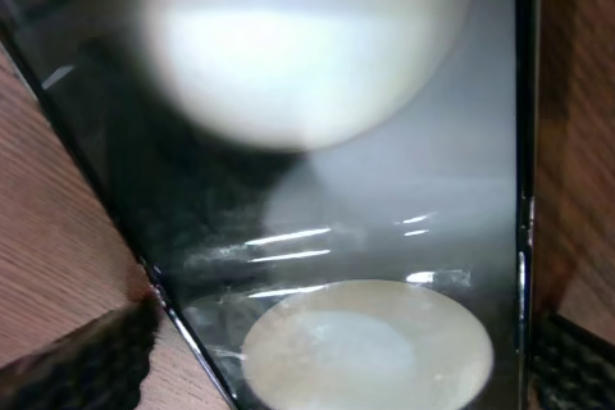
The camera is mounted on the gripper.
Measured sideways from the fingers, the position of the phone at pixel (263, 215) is 1.5 centimetres left.
